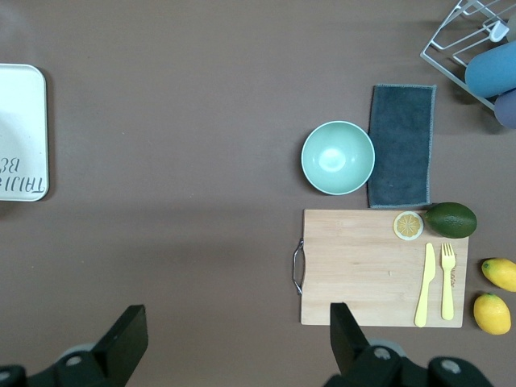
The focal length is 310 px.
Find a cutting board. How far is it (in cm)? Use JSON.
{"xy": [359, 265], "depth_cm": 62.0}
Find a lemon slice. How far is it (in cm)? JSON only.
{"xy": [407, 222], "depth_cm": 61.1}
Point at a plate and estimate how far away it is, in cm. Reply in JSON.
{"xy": [24, 143], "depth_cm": 61.4}
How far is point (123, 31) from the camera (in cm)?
59.8
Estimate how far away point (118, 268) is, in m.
0.637
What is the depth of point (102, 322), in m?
0.647
